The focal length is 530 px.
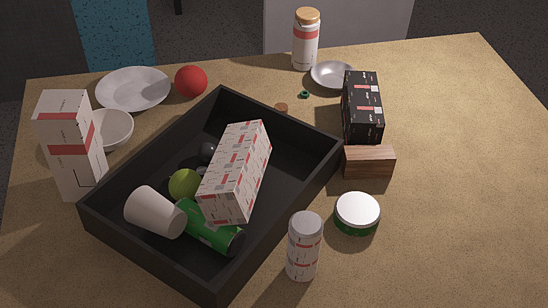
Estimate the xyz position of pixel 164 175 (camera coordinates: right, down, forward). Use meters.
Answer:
(-0.214, 0.043, 1.033)

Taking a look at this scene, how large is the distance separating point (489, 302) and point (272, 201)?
409mm

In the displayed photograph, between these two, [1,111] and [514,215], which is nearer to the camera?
[514,215]

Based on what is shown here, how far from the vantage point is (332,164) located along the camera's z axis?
1011 mm

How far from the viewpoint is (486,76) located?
50.99 inches

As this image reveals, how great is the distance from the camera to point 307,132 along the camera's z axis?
1.047 meters

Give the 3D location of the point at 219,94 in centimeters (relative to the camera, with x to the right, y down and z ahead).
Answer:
(-11.5, -12.7, 112.4)

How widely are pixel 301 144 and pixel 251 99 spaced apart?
5.51 inches

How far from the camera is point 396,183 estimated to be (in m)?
1.040

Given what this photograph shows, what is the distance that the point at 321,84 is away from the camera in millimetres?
1248

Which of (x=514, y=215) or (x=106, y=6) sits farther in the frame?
(x=106, y=6)

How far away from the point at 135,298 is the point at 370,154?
19.61 inches

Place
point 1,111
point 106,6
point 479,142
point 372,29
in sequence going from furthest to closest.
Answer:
point 372,29 > point 1,111 > point 106,6 > point 479,142

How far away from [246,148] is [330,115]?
32.1cm

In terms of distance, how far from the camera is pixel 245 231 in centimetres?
94.5

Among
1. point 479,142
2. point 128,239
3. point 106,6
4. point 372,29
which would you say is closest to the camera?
point 128,239

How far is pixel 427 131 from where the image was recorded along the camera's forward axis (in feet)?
3.765

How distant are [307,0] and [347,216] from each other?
1.729m

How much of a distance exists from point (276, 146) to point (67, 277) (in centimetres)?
46.8

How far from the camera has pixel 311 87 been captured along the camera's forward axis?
1.245m

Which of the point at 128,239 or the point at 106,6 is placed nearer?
the point at 128,239

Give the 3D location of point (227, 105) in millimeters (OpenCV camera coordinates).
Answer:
(-101, -105, 1142)

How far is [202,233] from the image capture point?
88.9 cm
